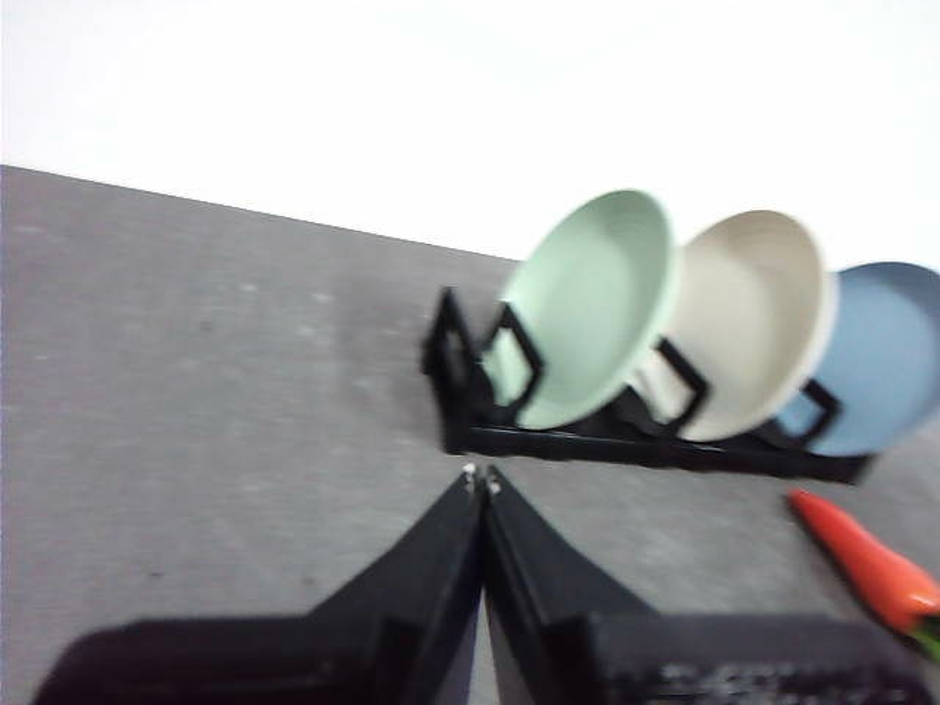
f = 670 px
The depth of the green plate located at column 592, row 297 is 52.5 centimeters.
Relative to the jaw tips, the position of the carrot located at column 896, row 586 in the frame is lower.
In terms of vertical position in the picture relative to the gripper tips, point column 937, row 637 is further down.
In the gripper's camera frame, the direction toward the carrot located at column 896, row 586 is down.
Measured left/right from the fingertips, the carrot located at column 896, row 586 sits 27.9 centimeters right.
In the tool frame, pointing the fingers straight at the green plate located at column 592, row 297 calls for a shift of 8.8 centimeters right and 7.0 centimeters down.
